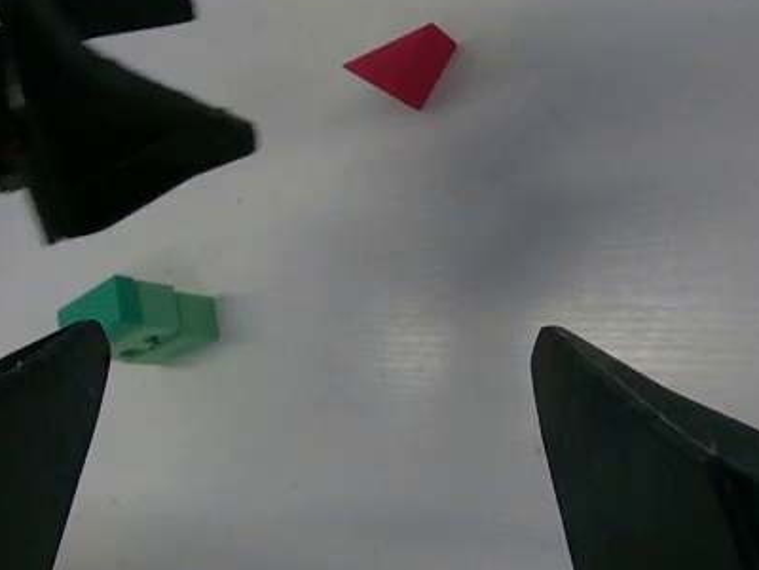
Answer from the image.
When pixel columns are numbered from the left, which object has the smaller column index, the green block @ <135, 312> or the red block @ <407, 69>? the green block
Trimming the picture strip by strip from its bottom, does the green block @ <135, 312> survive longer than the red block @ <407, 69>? no
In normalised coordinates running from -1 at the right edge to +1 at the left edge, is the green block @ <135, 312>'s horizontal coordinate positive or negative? positive
